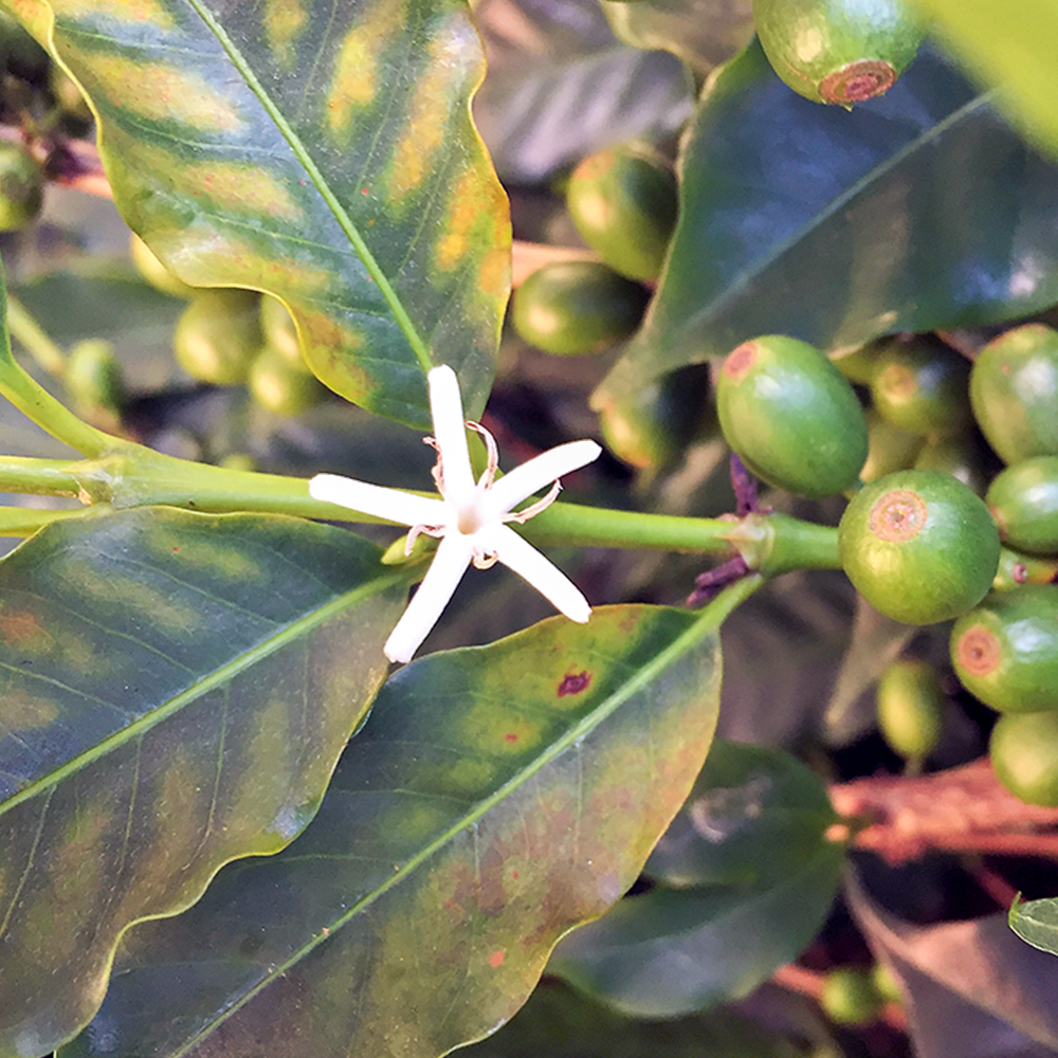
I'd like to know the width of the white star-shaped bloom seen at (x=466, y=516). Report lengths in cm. 2.4 centimeters.
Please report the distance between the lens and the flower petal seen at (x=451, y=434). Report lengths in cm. 11.9 centimeters.
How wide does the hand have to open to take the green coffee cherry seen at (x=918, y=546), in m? 0.013 meters.
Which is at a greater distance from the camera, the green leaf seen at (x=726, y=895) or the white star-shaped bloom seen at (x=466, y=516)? The green leaf.
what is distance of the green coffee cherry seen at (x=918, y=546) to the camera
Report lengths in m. 0.123 meters.
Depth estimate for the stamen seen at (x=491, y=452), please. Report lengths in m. 0.128 meters.
